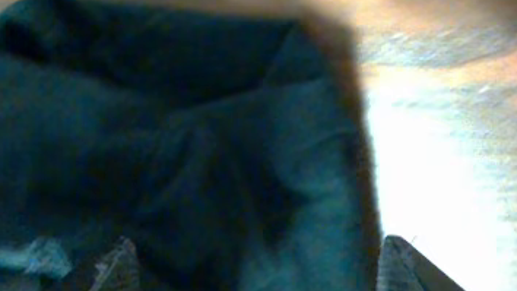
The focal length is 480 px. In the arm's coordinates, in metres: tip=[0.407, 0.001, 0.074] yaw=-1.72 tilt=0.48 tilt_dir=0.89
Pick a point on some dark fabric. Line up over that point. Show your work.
Dark fabric: at (143, 123)
Spot straight below the gripper: (355, 155)
Error right in the picture: about -0.069 m
Error up in the picture: about 0.012 m
Picture right, in the arm's axes = (cos(yaw), sin(yaw)) = (cos(-1.72), sin(-1.72)) = (-0.149, -0.989)
Picture up, in the arm's axes = (-sin(yaw), cos(yaw)) = (0.989, -0.149)
Move = error right * picture right + error up * picture up = -0.069 * (-0.149, -0.989) + 0.012 * (0.989, -0.149) = (0.022, 0.066) m
Target = tip + move = (0.407, 0.001) + (0.022, 0.066) = (0.429, 0.067) m
Length of the move = sqrt(0.022^2 + 0.066^2) = 0.070 m
Lined up before the move (within 0.02 m)? 0.070 >= 0.02, so no
